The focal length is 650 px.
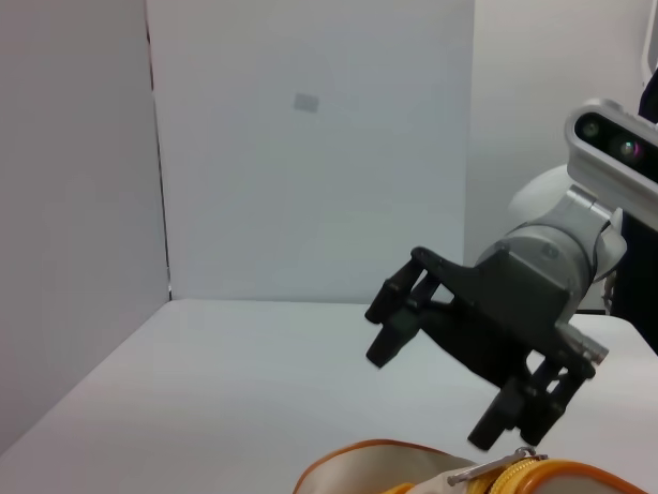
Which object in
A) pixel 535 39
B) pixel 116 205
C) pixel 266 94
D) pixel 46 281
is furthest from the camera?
pixel 535 39

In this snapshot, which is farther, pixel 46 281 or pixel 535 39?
pixel 535 39

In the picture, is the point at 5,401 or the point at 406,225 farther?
the point at 406,225

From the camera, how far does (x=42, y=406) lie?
0.60 m

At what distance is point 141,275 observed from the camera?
2.666ft

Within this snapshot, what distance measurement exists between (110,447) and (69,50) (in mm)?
381

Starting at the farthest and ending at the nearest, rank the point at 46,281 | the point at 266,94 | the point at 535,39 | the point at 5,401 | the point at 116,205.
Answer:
the point at 535,39
the point at 266,94
the point at 116,205
the point at 46,281
the point at 5,401

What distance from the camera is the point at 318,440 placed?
21.98 inches

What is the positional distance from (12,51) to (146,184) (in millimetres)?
280

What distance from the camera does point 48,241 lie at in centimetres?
61.3

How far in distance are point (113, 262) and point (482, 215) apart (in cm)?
148.0

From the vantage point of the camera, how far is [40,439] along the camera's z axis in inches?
22.39

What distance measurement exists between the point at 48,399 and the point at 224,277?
1.045ft

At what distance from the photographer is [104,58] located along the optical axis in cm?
71.6

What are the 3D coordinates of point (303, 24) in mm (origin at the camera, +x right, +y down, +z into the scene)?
(-31, -272, 798)

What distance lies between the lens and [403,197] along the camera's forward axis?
83.9cm

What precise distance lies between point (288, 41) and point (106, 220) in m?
0.31

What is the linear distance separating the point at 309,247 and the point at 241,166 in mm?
138

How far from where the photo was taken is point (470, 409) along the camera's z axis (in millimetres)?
603

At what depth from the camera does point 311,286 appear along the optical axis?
0.88 meters

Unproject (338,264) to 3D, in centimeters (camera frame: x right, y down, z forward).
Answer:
(1.2, 2.3, 87.0)

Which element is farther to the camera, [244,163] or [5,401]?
[244,163]

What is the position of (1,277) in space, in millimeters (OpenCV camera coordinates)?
(-273, 25, 545)
